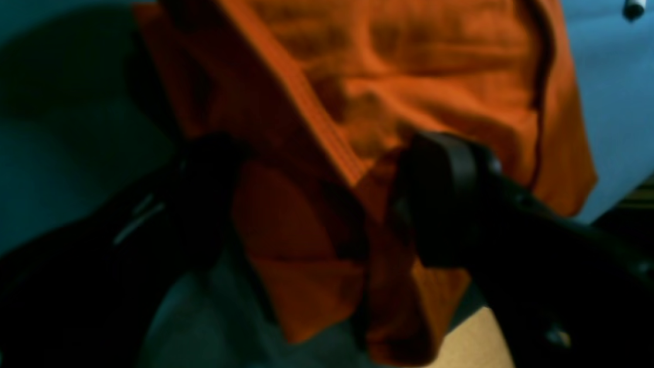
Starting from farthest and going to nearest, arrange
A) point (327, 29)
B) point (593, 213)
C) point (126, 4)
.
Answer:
point (593, 213), point (126, 4), point (327, 29)

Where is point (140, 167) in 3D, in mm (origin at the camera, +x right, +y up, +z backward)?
(-63, 5, -108)

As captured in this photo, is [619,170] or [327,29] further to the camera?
[619,170]

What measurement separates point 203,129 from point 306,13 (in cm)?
4.5

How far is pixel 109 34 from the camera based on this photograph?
10.4 cm

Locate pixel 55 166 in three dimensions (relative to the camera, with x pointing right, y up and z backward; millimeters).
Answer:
(-84, 5, -99)

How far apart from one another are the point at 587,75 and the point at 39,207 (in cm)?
32.8

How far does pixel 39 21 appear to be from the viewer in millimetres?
96

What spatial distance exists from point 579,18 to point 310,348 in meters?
0.294

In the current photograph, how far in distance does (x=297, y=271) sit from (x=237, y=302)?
3.7 centimetres

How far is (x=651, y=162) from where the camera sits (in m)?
0.277

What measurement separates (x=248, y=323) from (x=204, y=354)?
0.059 ft

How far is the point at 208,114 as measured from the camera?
3.79 inches

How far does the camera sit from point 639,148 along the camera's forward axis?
0.874ft

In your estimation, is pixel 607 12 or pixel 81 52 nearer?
pixel 81 52

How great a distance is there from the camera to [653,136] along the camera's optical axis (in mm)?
278

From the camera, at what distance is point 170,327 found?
112mm

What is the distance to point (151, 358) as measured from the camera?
0.109 m

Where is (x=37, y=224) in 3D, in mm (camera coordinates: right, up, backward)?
(-88, -12, -97)

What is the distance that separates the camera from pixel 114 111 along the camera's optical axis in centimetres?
10.5

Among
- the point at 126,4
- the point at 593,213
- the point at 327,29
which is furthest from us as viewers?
the point at 593,213

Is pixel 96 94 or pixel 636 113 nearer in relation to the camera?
pixel 96 94

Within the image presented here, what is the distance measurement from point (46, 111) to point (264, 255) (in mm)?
80
